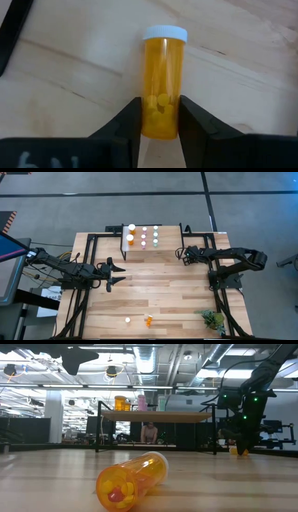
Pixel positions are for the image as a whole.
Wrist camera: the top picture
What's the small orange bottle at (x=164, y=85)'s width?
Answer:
0.022 m.
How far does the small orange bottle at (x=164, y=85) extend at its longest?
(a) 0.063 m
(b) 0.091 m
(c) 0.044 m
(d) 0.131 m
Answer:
(a)
